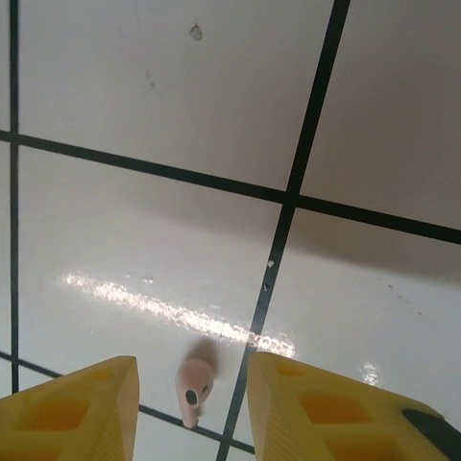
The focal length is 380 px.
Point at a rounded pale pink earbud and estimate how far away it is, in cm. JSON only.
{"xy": [195, 375], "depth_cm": 13.4}
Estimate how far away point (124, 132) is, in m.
0.124
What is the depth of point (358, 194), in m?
0.108
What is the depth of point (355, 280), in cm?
11.6
